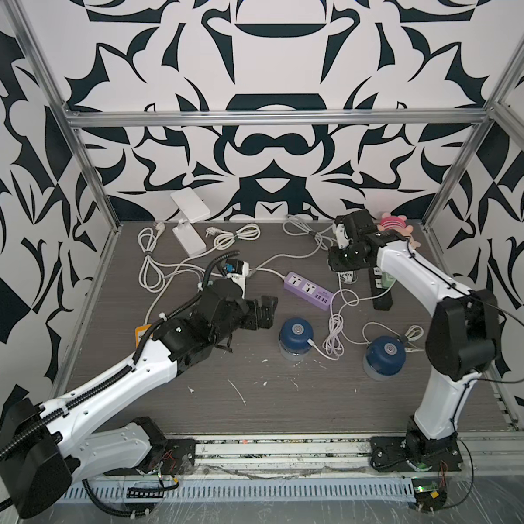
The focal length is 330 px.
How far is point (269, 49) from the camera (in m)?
0.81
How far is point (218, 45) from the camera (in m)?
0.81
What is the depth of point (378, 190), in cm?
116.5
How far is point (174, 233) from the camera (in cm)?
116.0
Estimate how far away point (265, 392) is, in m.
0.85
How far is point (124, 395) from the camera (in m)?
0.46
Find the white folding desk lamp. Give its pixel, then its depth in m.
(192, 210), 0.913 m
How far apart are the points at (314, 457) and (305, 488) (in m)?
0.07
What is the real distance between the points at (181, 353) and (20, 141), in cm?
66.5
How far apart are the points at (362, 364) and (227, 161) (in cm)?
72.9
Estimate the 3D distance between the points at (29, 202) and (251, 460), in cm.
81.2
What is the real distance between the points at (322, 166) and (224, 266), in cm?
60.9
